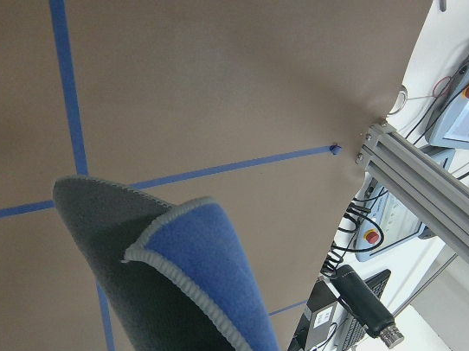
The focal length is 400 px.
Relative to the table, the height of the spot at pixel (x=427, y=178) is 11.7 cm.
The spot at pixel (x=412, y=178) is 9.9 cm above the table.
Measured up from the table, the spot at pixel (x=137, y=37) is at 0.0 cm.
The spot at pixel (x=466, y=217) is 18.1 cm above the table.
